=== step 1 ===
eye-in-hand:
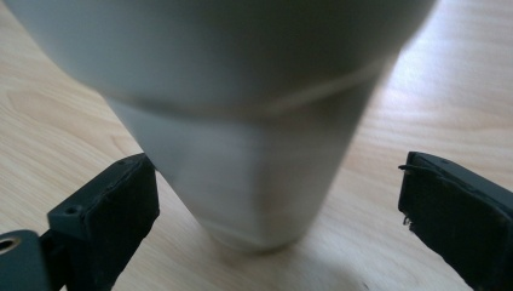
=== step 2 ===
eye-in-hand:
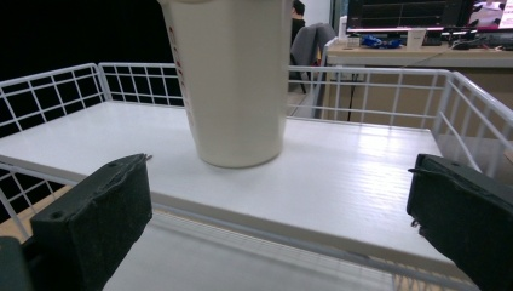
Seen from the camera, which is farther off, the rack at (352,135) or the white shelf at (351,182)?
the rack
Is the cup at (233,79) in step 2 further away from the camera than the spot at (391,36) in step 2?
no
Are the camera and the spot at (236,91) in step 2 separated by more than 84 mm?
yes
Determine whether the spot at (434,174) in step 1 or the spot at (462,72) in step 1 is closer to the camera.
the spot at (434,174) in step 1
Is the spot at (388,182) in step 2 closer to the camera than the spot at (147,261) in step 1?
no
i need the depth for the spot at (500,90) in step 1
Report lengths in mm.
198 mm
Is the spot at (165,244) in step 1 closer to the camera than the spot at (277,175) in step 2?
yes
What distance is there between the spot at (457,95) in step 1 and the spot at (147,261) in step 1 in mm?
239 mm
